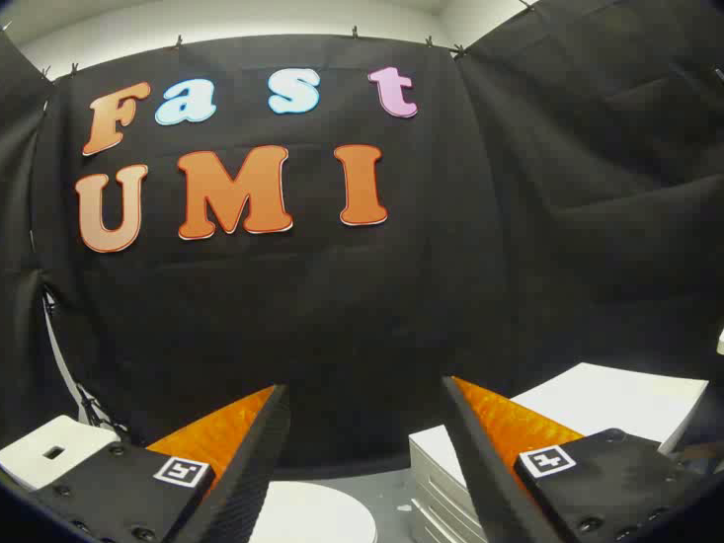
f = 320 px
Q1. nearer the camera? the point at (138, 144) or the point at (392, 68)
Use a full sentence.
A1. Of the point at (138, 144) and the point at (392, 68), nearest the camera position is the point at (138, 144).

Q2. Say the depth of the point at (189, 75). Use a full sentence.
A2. Looking through the camera, the point at (189, 75) is about 0.95 m away.

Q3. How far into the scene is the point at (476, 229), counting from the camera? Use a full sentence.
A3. Measured from the camera, the point at (476, 229) is 1.31 m away.

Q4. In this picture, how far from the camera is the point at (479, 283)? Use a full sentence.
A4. The point at (479, 283) appears at a camera distance of 1.32 m.

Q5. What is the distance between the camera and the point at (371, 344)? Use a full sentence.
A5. The point at (371, 344) appears at a camera distance of 1.25 m.

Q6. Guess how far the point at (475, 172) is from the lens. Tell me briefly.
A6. The scene depth at the point at (475, 172) is 1.31 m.

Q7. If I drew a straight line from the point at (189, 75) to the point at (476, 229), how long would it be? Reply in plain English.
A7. Straight-line distance, the point at (189, 75) to the point at (476, 229): 1.49 m.

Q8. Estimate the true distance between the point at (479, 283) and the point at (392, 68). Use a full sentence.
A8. distance from the point at (479, 283) to the point at (392, 68) is roughly 1.22 m

